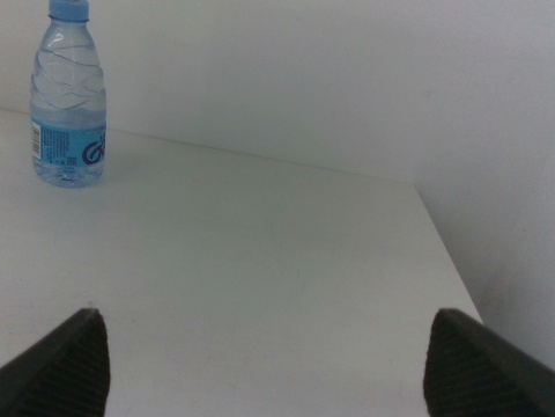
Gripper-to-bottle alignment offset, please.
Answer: 159 mm left, then 11 mm up
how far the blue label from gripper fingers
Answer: 410 mm
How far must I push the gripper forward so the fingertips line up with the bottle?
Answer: 365 mm
